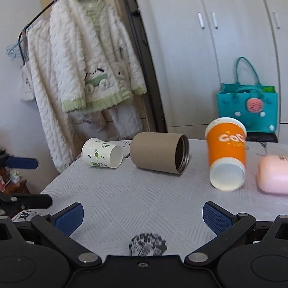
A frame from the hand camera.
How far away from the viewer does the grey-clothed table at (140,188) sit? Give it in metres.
0.327
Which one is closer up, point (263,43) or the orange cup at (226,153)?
orange cup at (226,153)
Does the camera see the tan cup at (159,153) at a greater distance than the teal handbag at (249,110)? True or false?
False.
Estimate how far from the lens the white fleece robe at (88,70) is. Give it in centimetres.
75.8
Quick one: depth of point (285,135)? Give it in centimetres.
88.3
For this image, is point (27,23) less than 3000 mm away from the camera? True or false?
True.
